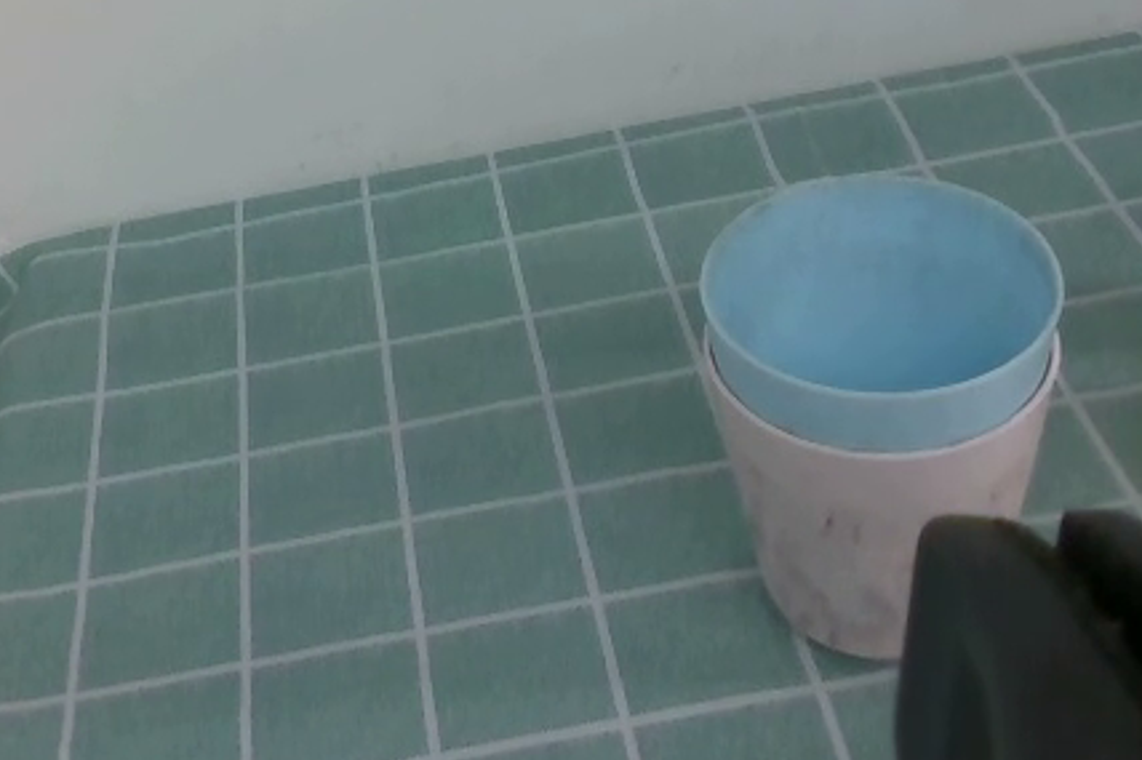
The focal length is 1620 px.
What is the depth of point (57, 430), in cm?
55.8
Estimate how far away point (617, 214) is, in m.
0.604
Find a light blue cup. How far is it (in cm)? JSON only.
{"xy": [881, 310], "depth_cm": 41.5}
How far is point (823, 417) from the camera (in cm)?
35.7
